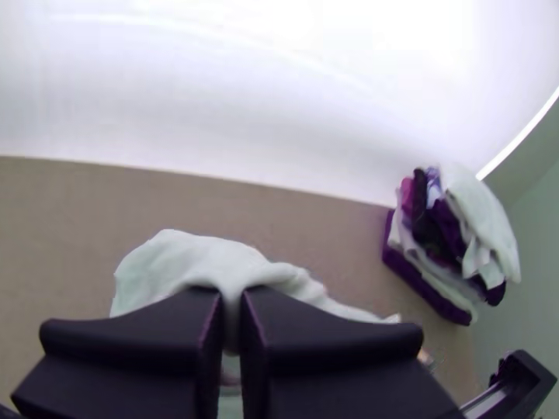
### Camera-wise, the surface at column 189, row 96 or the surface at column 361, row 120, which is closer?
surface at column 189, row 96

### Check if the surface at column 404, row 153 is closer to camera than the surface at column 78, row 233. True or false?
false

### Tell me the distance from the viewpoint to the surface at column 385, row 154. Report lengths in m. Just the number.
0.584

### How far away from the viewer does the surface at column 419, row 124 sit? Report lengths in m. Just the number.
0.534

### Tell me how far into the scene the surface at column 202, row 185 sits, measured from the camera. Report lengths in m. Just the number.
0.394

